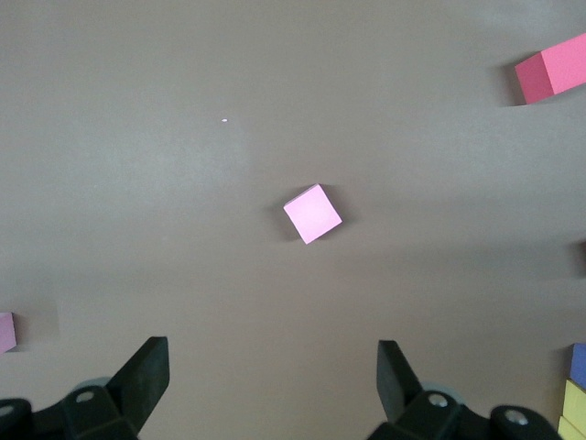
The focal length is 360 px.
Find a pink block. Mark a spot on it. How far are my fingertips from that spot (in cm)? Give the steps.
Where the fingertips would meet: at (273, 358), depth ~ 16.4 cm
Pink block: at (311, 214), depth ~ 49.6 cm
Forward = object depth - fingertip depth = 49.6 - 16.4 = 33.2 cm
Right of the fingertips ~ 3.3 cm
Down from the fingertips ~ -7.6 cm
Straight-line distance = sqrt(forward**2 + right**2 + down**2) = sqrt(33.2**2 + 3.3**2 + (-7.6)**2) = 34.2 cm
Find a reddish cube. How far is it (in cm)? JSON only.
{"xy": [549, 69], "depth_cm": 46.1}
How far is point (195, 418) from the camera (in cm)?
61.0
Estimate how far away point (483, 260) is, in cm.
55.5
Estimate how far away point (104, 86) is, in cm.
54.4
